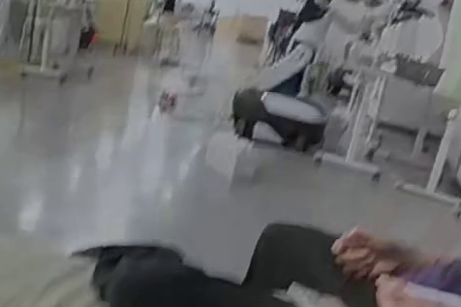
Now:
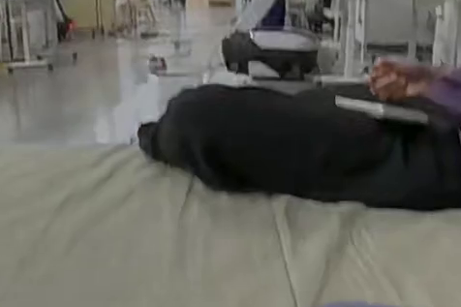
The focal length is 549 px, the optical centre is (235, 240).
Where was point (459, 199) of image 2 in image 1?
out of view
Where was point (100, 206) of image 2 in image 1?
out of view
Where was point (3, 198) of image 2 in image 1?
out of view
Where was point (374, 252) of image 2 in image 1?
out of view
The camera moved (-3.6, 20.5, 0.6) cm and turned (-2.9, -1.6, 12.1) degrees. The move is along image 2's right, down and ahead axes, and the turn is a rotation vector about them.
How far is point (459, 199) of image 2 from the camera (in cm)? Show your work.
Match in image 1: out of view, so can't triangulate
Depth by eye ~ 63.6 cm
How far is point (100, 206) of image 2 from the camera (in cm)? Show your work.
Match in image 1: out of view, so can't triangulate
Depth by eye ~ 65.2 cm
